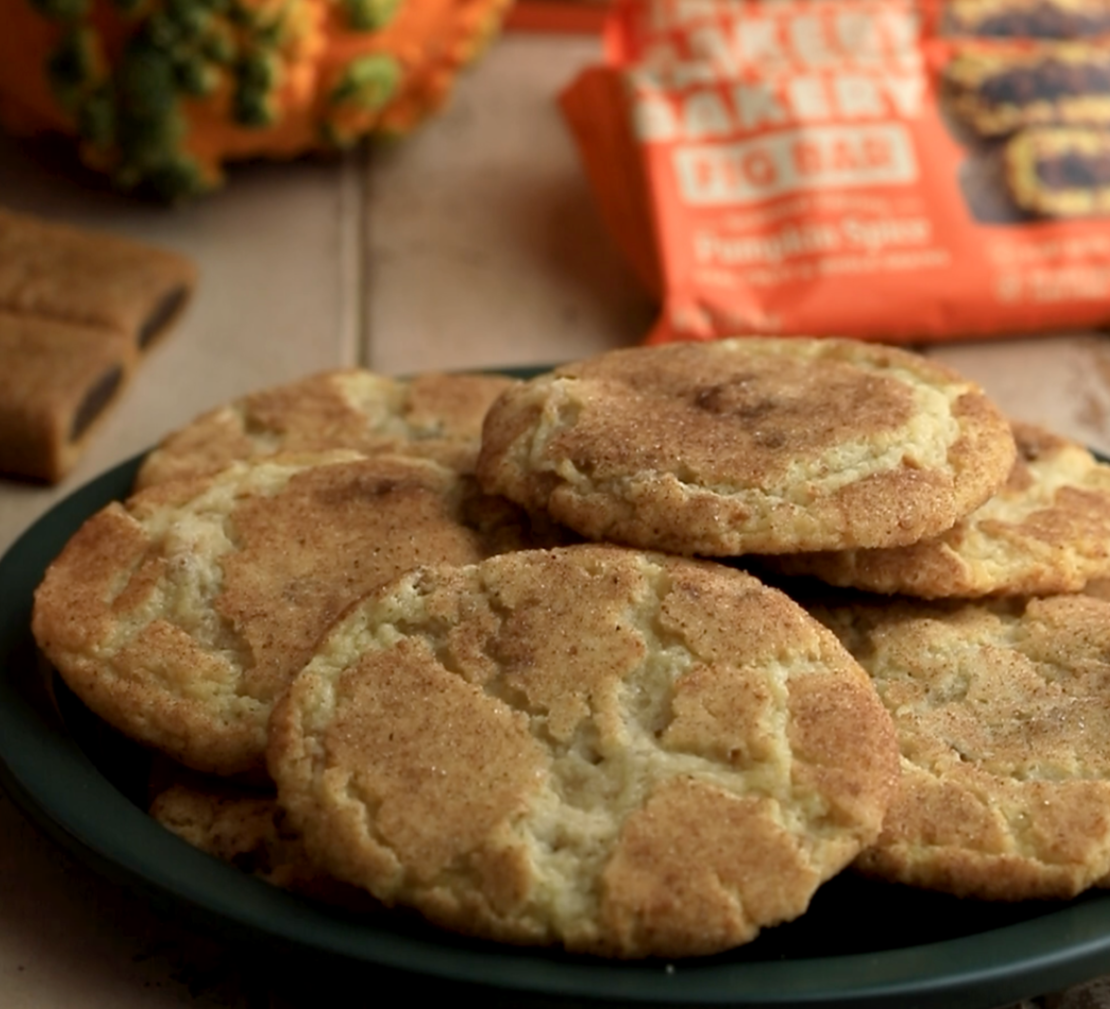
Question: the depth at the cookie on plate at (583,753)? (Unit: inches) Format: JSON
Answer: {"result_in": 11.9}

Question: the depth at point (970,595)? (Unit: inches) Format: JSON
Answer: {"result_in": 13.2}

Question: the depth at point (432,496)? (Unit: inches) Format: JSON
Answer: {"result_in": 13.9}

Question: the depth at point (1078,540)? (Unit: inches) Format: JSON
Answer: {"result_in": 13.6}

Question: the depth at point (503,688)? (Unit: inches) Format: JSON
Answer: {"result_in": 12.1}

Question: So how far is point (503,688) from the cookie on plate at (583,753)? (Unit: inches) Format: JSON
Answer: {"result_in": 0.6}

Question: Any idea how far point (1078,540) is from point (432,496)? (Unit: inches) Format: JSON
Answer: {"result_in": 3.8}

